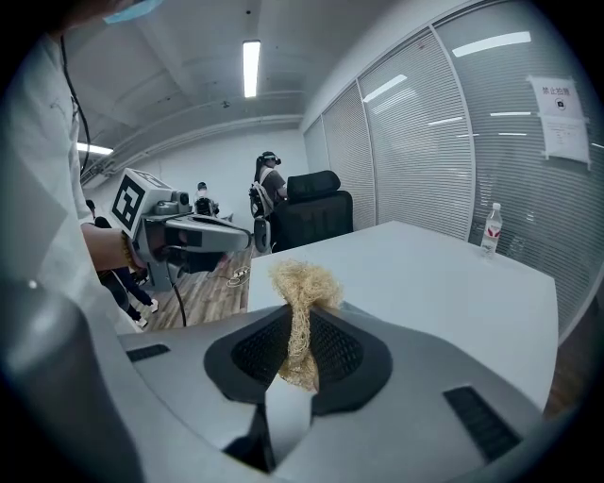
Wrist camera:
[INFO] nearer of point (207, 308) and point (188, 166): Point (207, 308).
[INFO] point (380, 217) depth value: 1.61 meters.
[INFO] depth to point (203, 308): 1.31 meters.
